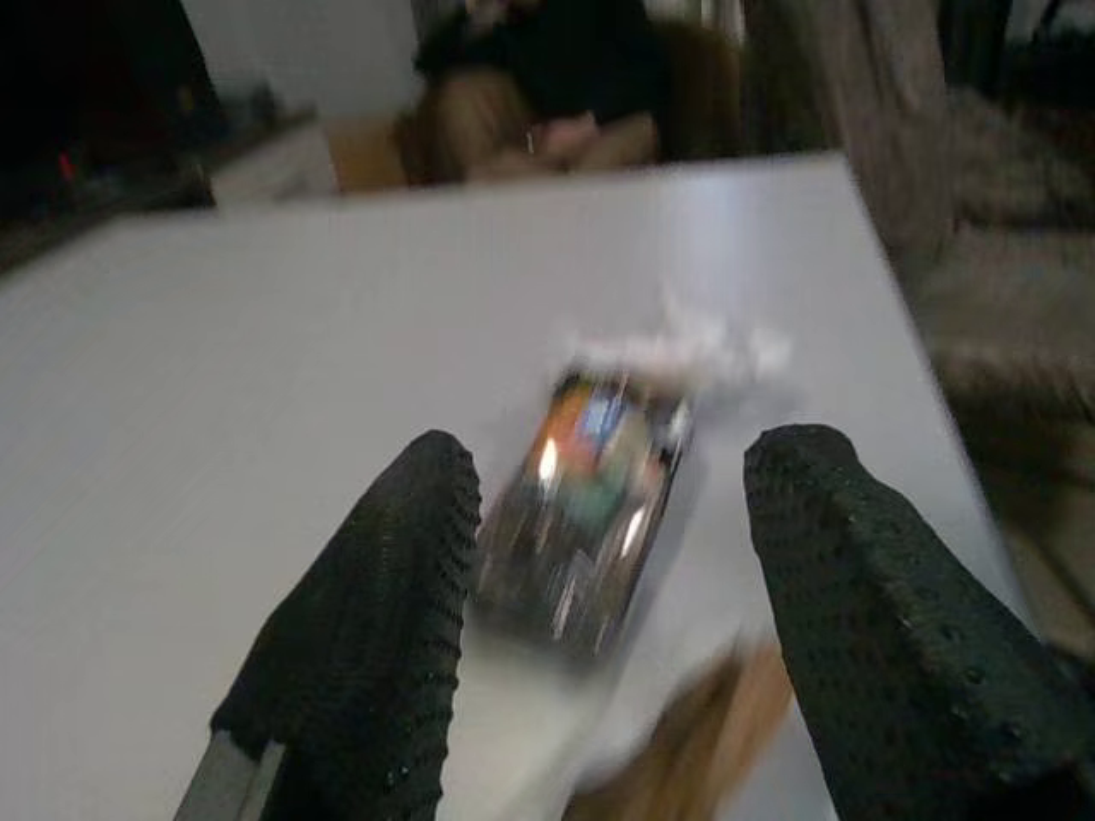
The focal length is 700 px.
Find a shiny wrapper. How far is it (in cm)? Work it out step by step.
Location: (591, 512)
Edge pixels: (510, 482), (655, 534)
Size in pixels = sqrt((655 - 510)**2 + (534 - 482)**2) = 154 px
Real size ~ 5.1 cm
Depth = focal length * real size / size in pixels = 700 * 5.1 / 154 = 23.2 cm
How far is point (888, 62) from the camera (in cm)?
84.3
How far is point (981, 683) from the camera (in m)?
0.06
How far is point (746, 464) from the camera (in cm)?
10.8
